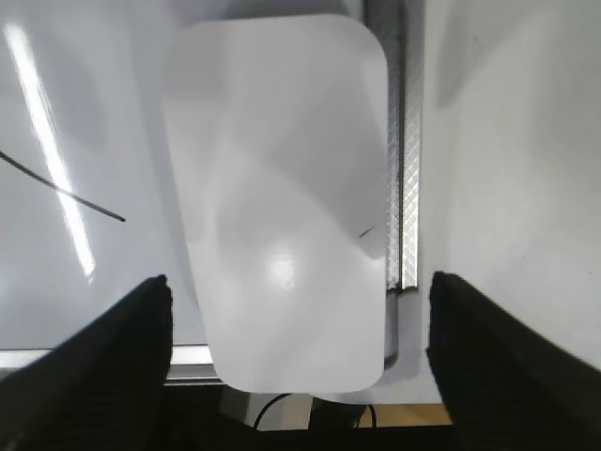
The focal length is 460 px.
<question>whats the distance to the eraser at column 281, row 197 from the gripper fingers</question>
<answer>Around 1.2 in</answer>
